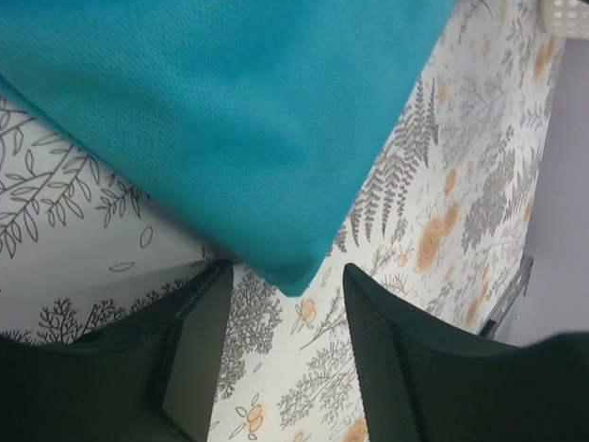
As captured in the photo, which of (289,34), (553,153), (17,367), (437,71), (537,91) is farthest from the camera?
(553,153)

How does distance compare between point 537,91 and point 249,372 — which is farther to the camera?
point 537,91

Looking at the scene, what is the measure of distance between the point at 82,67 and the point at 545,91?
0.545m

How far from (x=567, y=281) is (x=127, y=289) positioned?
0.775 meters

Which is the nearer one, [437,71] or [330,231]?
[330,231]

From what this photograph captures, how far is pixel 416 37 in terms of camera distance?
0.173 meters

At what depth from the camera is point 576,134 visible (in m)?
0.548

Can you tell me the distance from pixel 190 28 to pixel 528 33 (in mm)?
391

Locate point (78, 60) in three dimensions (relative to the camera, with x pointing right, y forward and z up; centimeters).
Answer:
(-5.1, 8.7, 3.8)

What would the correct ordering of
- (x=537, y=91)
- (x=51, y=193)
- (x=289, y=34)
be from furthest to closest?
1. (x=537, y=91)
2. (x=289, y=34)
3. (x=51, y=193)

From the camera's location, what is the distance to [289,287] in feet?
0.519

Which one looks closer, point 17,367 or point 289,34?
point 17,367

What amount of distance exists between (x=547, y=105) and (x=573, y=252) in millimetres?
286

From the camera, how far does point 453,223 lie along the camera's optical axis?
34.1 cm

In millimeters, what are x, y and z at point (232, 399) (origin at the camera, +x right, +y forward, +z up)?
(-30, 175, -85)

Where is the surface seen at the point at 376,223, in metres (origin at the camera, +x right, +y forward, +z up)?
(0.052, 0.235, -0.002)

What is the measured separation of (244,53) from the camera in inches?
4.54

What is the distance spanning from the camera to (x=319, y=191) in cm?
15.3

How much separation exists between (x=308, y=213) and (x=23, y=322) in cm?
10.1

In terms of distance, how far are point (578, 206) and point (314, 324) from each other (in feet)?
1.939

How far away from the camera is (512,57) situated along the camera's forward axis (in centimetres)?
34.6

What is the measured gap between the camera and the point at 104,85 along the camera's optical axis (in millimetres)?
91

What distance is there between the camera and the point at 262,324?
0.178m
